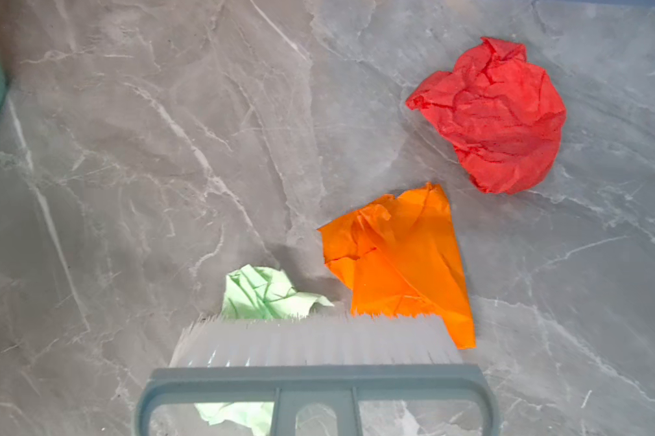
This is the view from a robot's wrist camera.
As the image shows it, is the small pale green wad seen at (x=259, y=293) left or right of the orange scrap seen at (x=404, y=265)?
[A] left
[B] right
A
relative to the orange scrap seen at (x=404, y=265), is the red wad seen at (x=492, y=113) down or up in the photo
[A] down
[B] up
B
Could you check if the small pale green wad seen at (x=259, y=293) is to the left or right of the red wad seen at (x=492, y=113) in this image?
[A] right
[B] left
B
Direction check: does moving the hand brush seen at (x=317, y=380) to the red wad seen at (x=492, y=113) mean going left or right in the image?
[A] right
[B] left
A
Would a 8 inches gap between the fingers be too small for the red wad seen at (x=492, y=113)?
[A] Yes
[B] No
B
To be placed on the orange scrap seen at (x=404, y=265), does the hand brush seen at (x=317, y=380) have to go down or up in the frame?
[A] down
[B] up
B
